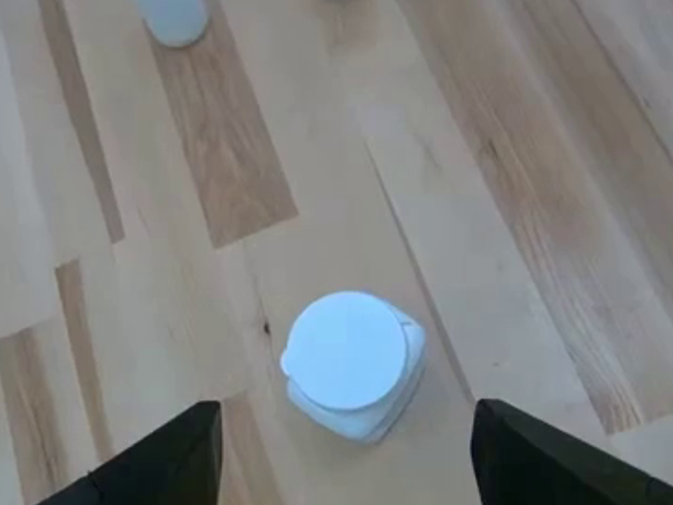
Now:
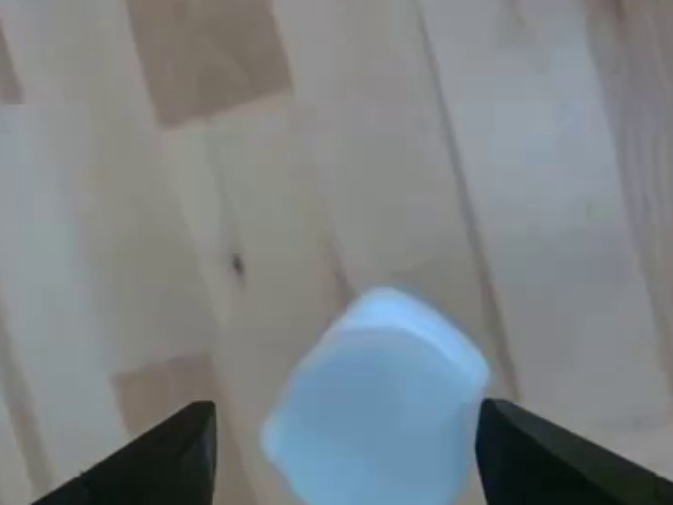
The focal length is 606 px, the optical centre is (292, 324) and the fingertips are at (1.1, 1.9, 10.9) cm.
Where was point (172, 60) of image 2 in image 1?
[221, 207]
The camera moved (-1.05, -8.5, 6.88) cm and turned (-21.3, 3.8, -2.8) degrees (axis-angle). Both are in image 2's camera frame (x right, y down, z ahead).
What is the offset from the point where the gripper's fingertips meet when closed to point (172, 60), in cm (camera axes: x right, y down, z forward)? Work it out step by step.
Match in image 1: (221, 207)
Lens distortion: small
Corrected for the turn = (221, 207) rotated by (21.3, -3.8, 2.8) degrees = (177, -66)
Disparity in y = -66 - 60 = -126 px
Pixels from centre = -66 - 324 = -390 px
Depth = (focal length × move down - pixels from centre × move ahead) / disparity = (606 × (-8.5) - (-390) × 6.88) / (-126) = (-5151 - (-2683.2)) / (-126) = -2467.8 / (-126) = 19.6 cm
Right of the camera = (x - centre x) × depth / focal length = (172 - 292) × 19.6 / 606 = -3.9 cm
Down from the camera = (y - centre y) × depth / focal length = (60 - 324) × 19.6 / 606 = -8.5 cm
Offset = (right, down, depth) - fingertips = (-3.9, -8.5, 19.6) - (1.1, 1.9, 10.9) = (-5.0, -10.4, 8.7) cm
Would the fingertips close on that exact spot? no
